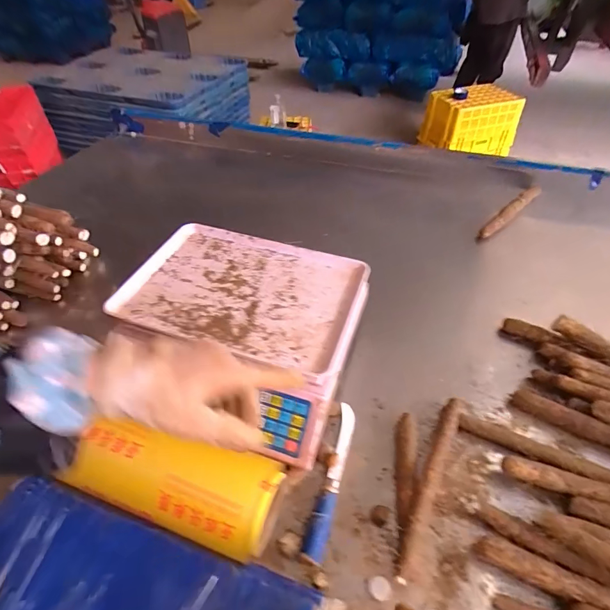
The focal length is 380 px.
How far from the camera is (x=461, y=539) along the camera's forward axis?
0.451 m

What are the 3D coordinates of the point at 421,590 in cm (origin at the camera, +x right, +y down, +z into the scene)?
(12.6, 30.9, 41.2)

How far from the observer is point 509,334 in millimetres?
669

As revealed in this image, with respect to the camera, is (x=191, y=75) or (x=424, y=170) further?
(x=191, y=75)

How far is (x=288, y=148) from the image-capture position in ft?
3.747

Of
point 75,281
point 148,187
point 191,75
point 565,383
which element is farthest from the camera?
point 191,75

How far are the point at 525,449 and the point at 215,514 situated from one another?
40.8 centimetres

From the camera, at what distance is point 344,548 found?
1.466 ft

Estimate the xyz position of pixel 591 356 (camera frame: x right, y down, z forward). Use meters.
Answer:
(0.456, 0.081, 0.608)

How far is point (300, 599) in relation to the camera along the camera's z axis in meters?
0.372

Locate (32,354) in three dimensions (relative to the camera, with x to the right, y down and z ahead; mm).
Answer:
(-191, 35, 267)

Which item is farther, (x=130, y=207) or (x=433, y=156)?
(x=130, y=207)

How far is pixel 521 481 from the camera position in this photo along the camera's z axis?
0.477m

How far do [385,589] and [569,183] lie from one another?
1072mm

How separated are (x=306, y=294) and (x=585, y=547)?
44.0cm

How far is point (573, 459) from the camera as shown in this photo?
49.8 cm

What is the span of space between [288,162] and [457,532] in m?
1.039

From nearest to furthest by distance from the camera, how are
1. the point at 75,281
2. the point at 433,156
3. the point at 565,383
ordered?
the point at 565,383 < the point at 75,281 < the point at 433,156

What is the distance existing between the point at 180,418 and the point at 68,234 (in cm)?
63.3

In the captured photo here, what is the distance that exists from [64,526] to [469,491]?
481 millimetres

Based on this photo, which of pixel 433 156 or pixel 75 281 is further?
pixel 433 156

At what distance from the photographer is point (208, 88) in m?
2.506

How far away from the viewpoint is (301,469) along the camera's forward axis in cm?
49.3
